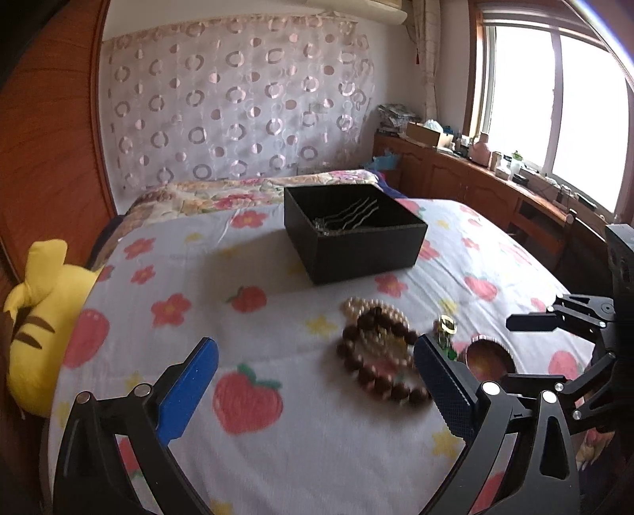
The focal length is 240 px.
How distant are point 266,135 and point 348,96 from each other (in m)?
0.794

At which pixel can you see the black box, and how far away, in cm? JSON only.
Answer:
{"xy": [352, 237], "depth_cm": 21.2}

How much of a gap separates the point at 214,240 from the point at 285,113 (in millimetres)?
1886

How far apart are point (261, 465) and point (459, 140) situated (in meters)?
2.145

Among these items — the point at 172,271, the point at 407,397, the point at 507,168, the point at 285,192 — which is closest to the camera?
the point at 407,397

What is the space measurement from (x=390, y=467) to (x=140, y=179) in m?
2.288

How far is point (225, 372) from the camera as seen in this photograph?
15.8 cm

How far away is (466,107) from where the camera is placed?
1.380 meters

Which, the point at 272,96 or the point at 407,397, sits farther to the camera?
the point at 272,96

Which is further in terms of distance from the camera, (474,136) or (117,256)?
(474,136)

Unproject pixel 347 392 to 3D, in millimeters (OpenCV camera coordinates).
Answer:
(21, 85, 153)

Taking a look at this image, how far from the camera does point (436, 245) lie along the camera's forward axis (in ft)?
1.035

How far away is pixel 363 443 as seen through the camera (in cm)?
12.3

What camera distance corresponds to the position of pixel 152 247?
0.280 meters

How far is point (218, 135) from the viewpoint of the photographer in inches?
64.06

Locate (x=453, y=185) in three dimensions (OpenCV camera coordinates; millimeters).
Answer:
(918, -564, 1382)

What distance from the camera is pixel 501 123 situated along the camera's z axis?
1.252 meters

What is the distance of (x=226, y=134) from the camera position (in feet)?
5.399
